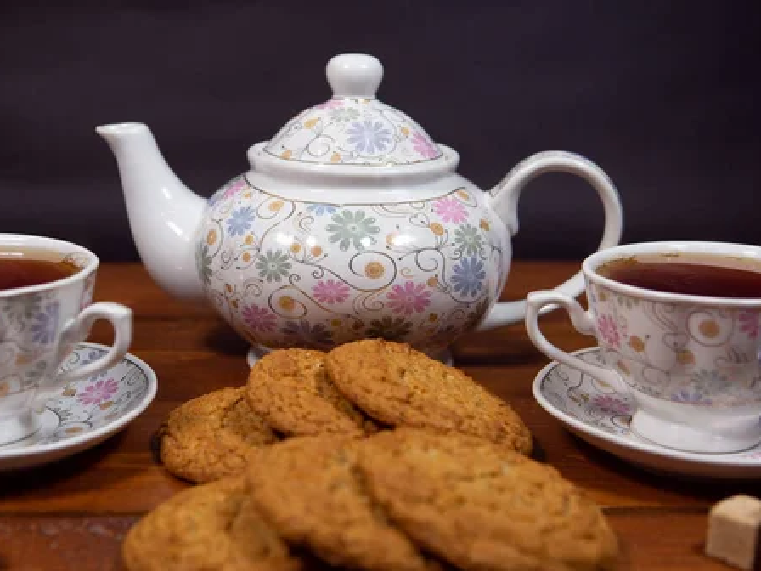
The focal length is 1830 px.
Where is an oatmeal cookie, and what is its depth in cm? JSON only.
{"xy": [490, 510], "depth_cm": 59.9}
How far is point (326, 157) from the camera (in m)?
0.76
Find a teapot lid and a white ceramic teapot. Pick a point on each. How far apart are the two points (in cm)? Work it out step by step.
Teapot lid: at (354, 124), depth ~ 76.9 cm
White ceramic teapot: at (342, 228), depth ~ 74.9 cm
Offset across the image ~ 4.5 cm
Depth offset = 76.9 - 74.9 = 2.0 cm
Straight-line distance = sqrt(offset across the image**2 + depth offset**2) = sqrt(4.5**2 + 2.0**2) = 4.9 cm
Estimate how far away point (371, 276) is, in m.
0.75
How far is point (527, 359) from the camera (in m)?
0.83
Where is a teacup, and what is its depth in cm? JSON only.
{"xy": [698, 333], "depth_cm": 66.9}
